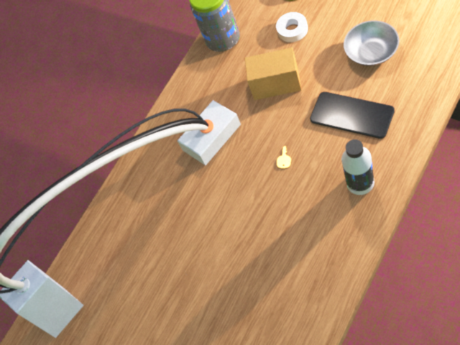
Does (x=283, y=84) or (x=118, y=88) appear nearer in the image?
(x=283, y=84)

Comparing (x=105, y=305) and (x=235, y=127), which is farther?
(x=235, y=127)

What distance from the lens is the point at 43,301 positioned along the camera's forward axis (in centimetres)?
128.2

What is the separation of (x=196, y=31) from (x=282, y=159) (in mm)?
1540

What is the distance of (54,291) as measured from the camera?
1.294 meters

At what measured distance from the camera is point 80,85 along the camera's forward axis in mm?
2876

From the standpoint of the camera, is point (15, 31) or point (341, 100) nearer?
point (341, 100)

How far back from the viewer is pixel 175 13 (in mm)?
2937

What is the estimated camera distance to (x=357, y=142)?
126.5cm

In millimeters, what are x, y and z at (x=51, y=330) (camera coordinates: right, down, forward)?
(-326, 288, 1346)

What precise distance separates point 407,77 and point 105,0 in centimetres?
189.5

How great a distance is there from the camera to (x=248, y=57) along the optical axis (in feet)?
4.871

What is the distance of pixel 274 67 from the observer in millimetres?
1458

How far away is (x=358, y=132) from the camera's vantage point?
4.660 feet

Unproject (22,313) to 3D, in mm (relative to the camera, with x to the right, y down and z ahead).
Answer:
(-352, 240, 1253)

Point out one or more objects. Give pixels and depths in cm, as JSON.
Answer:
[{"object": "key", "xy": [284, 160], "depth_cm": 143.3}, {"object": "bowl", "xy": [371, 42], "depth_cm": 151.4}]

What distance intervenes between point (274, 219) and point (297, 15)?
1.534ft

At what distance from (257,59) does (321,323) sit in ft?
1.768
